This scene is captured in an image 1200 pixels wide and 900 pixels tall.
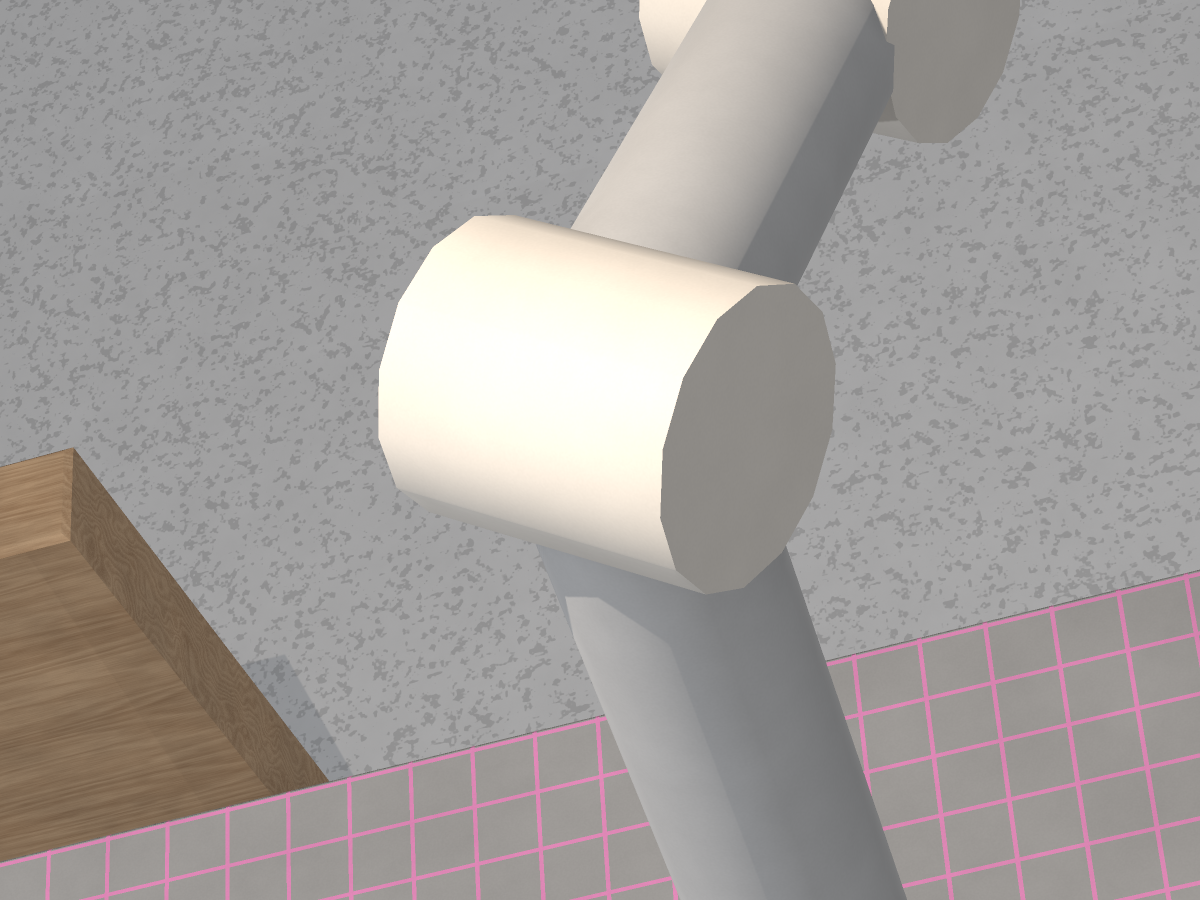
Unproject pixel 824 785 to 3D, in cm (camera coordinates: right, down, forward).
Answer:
(6.4, 9.6, 114.8)

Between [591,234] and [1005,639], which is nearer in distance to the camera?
[591,234]

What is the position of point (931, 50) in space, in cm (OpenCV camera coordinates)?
(10.2, -12.3, 123.3)

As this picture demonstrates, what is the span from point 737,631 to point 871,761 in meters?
0.429

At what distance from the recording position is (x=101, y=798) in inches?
96.48

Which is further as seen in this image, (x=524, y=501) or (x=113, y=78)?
(x=113, y=78)

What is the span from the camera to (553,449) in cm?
102.7

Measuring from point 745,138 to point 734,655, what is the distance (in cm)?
14.6

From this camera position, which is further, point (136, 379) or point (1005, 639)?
point (136, 379)

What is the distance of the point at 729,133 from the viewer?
3.685ft

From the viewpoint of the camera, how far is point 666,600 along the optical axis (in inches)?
42.31

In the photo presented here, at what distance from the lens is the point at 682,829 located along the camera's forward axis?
115.1cm

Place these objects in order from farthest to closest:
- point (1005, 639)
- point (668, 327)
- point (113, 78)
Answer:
point (113, 78) → point (1005, 639) → point (668, 327)

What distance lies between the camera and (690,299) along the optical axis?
1023 mm

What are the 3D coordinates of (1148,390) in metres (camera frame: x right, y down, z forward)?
(0.378, -0.041, 2.760)

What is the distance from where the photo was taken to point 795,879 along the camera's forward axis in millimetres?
1163

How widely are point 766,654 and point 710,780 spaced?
46mm

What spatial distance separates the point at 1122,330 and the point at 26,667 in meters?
0.864

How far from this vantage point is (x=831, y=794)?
45.39 inches

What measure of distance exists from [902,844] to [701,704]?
1.301 ft

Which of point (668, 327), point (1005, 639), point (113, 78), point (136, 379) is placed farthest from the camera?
point (113, 78)

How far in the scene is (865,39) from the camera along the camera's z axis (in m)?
1.196

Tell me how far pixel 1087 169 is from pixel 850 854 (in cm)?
177.2
